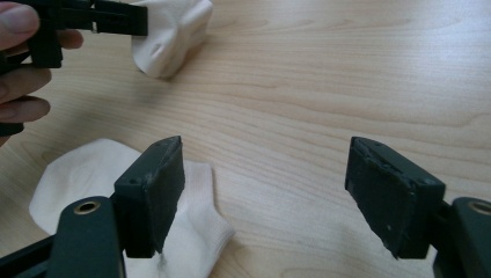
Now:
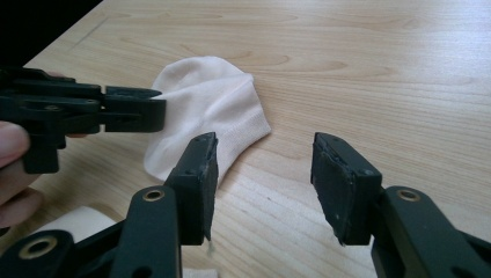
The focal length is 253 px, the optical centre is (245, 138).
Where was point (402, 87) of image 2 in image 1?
[355, 31]
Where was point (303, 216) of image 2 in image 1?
[278, 122]
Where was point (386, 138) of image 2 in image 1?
[341, 65]
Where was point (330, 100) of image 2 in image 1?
[300, 46]
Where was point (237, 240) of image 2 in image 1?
[227, 145]
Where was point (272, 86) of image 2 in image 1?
[254, 42]
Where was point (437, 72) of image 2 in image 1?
[382, 18]
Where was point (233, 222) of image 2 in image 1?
[223, 134]
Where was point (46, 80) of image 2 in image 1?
moved
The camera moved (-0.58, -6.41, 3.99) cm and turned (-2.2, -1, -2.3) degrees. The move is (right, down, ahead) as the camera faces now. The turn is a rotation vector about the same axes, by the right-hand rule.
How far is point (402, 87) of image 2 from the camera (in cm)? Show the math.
Match in image 1: (355, 31)
Lens distortion: small
With the camera's turn undone = (355, 31) rotated by (2.2, 1, 2.3) degrees = (367, 23)
Disparity in y = 23 - 87 = -64 px
Pixels from centre = 23 - 138 = -115 px
Depth = (focal length × move down - pixels from centre × move ahead) / disparity = (253 × (-6.41) - (-115) × 3.99) / (-64) = (-1621.73 - (-458.85)) / (-64) = -1162.88 / (-64) = 18.2 cm
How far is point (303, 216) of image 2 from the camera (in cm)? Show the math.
Match in image 1: (278, 122)
Lens distortion: small
With the camera's turn undone = (278, 122) rotated by (2.2, 1, 2.3) degrees = (283, 114)
Disparity in y = 114 - 216 = -102 px
Pixels from centre = 114 - 138 = -24 px
Depth = (focal length × move down - pixels from centre × move ahead) / disparity = (253 × (-6.41) - (-24) × 3.99) / (-102) = (-1621.73 - (-95.76)) / (-102) = -1525.97 / (-102) = 15.0 cm
